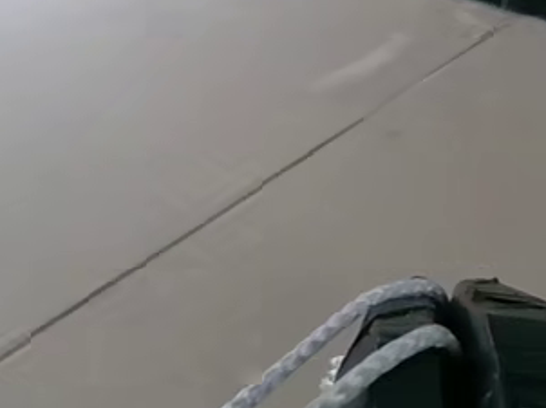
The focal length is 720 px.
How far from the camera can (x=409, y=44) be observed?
0.31 m

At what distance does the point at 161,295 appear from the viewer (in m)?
0.22

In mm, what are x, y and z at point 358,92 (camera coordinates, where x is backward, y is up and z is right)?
(-289, 45, 35)

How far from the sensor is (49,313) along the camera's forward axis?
0.736ft

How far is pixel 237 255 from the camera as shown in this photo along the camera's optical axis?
228 mm

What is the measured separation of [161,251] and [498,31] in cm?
17.6

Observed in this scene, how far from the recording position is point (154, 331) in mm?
209

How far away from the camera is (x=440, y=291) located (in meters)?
0.08

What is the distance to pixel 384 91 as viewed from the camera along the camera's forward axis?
0.28 m

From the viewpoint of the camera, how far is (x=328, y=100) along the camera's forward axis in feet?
0.94

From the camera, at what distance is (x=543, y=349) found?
0.226 ft

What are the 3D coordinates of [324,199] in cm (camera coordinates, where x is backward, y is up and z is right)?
(-24.0, 0.1, 1.7)

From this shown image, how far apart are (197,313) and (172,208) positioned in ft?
0.17

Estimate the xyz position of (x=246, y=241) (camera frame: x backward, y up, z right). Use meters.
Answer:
(-0.233, -0.012, -0.008)
